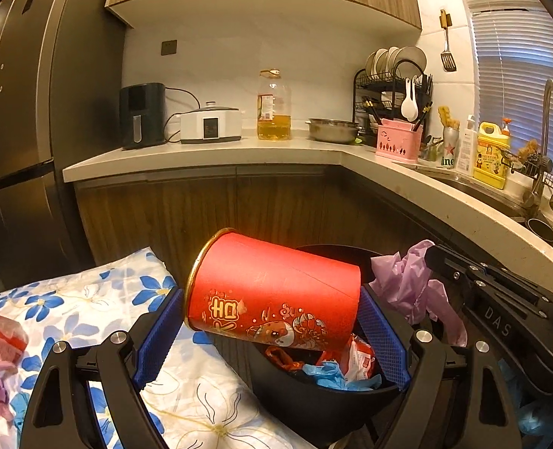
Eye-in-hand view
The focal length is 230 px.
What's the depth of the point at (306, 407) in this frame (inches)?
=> 6.0 inches.
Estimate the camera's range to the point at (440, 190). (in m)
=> 0.331 meters.
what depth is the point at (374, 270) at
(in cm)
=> 16.6 centimeters.
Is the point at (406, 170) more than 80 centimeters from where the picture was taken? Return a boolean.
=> False
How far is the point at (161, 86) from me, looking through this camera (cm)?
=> 85.9 centimeters.
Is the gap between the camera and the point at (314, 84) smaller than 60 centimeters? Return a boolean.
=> False
